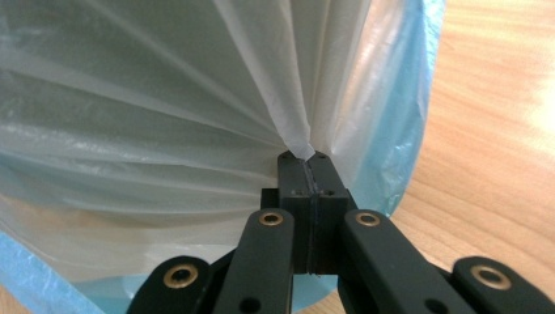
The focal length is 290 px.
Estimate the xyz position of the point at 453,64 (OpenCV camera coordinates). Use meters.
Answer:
(0.146, -0.076, 0.234)

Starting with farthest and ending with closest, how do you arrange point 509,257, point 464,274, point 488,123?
point 488,123, point 509,257, point 464,274

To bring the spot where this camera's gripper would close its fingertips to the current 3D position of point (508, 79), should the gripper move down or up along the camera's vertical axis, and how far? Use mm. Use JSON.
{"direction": "up", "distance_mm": 65}

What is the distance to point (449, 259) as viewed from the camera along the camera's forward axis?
13.5cm

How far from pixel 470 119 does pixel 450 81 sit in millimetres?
45

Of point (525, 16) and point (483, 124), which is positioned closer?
point (483, 124)

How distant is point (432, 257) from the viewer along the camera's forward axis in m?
0.138

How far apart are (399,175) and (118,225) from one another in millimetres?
165

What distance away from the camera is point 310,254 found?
0.267 ft

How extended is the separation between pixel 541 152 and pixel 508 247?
7.1 centimetres

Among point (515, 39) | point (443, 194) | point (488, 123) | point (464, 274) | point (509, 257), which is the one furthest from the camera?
point (515, 39)

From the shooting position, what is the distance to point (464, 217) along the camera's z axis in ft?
0.484

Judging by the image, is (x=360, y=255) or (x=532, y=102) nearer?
(x=360, y=255)

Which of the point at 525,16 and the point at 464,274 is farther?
the point at 525,16

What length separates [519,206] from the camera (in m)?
0.146

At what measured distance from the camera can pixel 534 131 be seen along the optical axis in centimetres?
17.6

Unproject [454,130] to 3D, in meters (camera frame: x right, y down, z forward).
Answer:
(0.118, -0.018, 0.188)

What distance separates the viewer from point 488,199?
152 mm

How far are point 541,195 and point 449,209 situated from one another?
47 mm

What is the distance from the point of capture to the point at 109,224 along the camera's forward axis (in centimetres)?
16.0

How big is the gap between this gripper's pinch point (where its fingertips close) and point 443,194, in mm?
97

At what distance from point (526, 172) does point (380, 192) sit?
0.269 ft

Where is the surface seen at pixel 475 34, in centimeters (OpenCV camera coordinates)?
(18.2, -11.2, 25.9)

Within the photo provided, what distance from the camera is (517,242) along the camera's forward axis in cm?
13.5

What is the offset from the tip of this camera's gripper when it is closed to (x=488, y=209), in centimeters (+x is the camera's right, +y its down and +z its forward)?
(10.2, 2.1, 3.6)

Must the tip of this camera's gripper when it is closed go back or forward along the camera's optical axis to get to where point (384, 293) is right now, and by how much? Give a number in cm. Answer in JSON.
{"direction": "back", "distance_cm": 6.0}

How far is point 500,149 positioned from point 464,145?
19 mm
